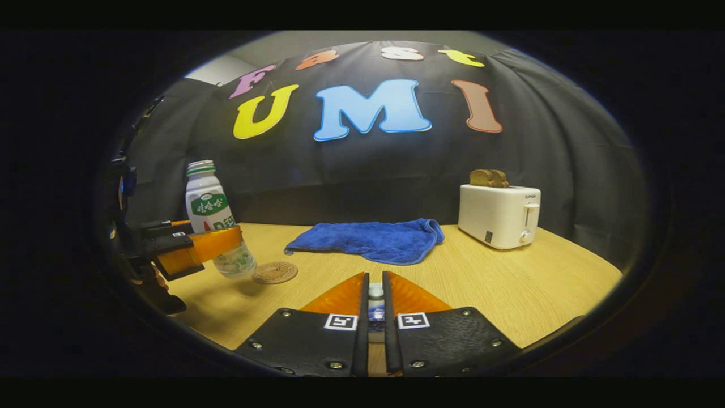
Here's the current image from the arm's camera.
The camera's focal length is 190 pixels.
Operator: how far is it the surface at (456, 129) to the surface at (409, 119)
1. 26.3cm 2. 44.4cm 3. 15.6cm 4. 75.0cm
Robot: 3
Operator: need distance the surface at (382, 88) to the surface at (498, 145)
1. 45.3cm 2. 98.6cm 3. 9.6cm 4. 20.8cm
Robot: 1
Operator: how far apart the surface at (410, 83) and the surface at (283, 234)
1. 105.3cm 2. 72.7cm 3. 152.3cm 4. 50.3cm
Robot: 2
